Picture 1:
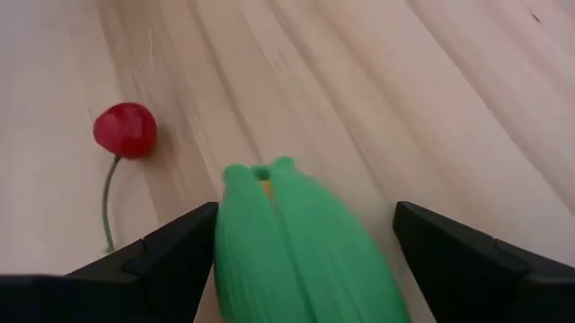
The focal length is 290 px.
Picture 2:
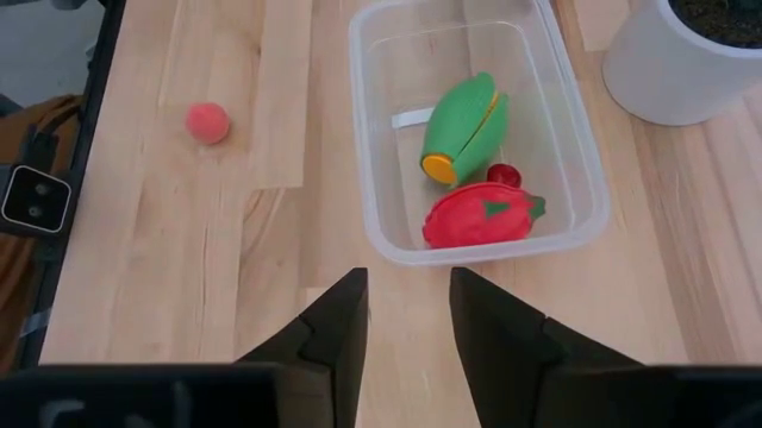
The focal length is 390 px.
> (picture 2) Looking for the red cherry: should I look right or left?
Right
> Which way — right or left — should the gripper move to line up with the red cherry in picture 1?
Left
